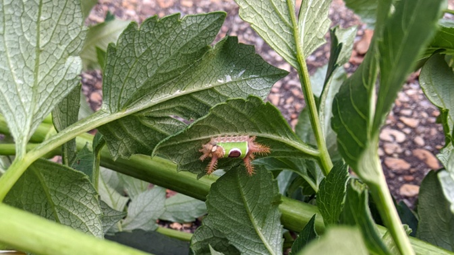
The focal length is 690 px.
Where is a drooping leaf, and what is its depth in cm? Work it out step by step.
Pixel: (174, 79)
Edge pixels: (104, 110), (251, 46)
Size in pixels = √((251 − 104)² + (110 − 46)²) = 160 px
Real size ≈ 4.9 cm
Depth = focal length × real size / size in pixels = 690 × 4.9 / 160 = 21.1 cm
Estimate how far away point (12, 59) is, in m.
0.199
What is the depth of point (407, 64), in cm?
14.9
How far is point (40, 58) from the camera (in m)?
0.201
